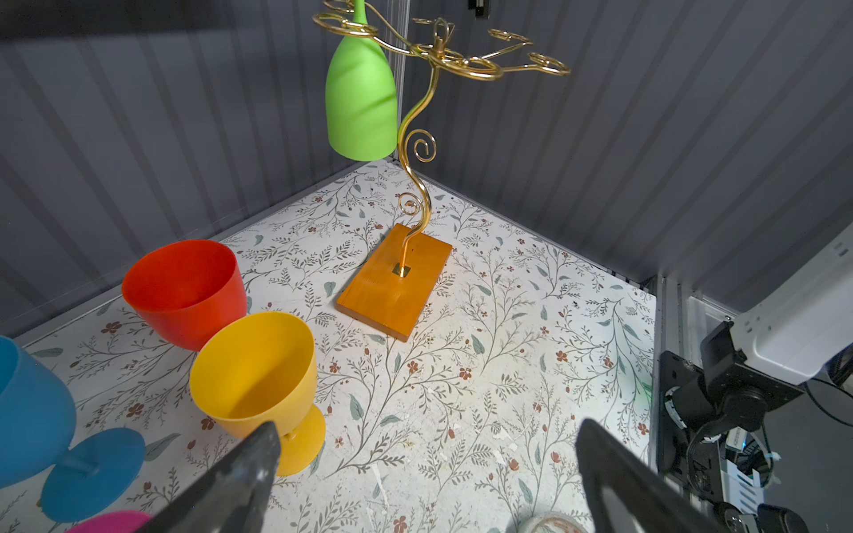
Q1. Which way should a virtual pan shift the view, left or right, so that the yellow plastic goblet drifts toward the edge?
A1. right

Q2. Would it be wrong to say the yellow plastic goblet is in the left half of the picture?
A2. no

